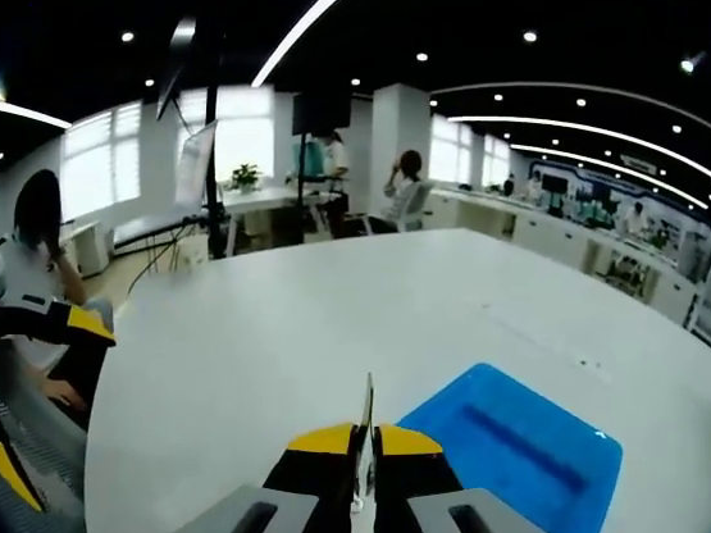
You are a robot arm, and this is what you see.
Distance of pixel (x=497, y=169) from the lens?

5.48m

When you look at this photo, can you tell me which of the two, the potted plant seen at (x=247, y=174) or pixel (x=142, y=308), is positioned farther away from the camera that took it?

the potted plant seen at (x=247, y=174)

Is pixel (x=281, y=168) less than 3m from the camera?

no

Is pixel (x=188, y=320) or is pixel (x=135, y=288) the farther one from the camera?

pixel (x=135, y=288)

What depth would a depth sensor at the camera report for pixel (x=244, y=277)?

0.51m

What is the depth value of pixel (x=451, y=108)?

4.73m

Length of the straight line joining the potted plant seen at (x=247, y=174) and pixel (x=142, y=308)?

2.95m

